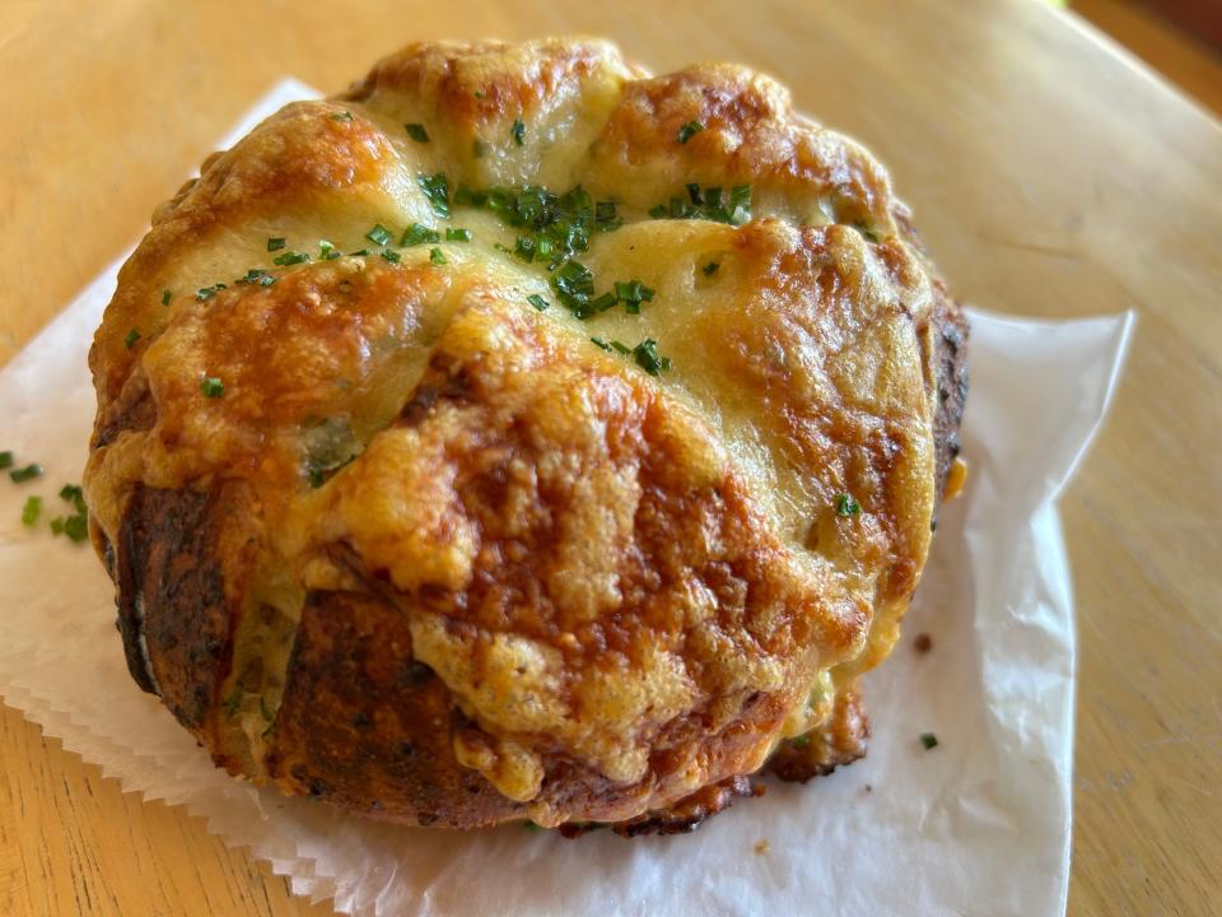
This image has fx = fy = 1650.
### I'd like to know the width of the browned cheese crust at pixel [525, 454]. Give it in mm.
115 millimeters.

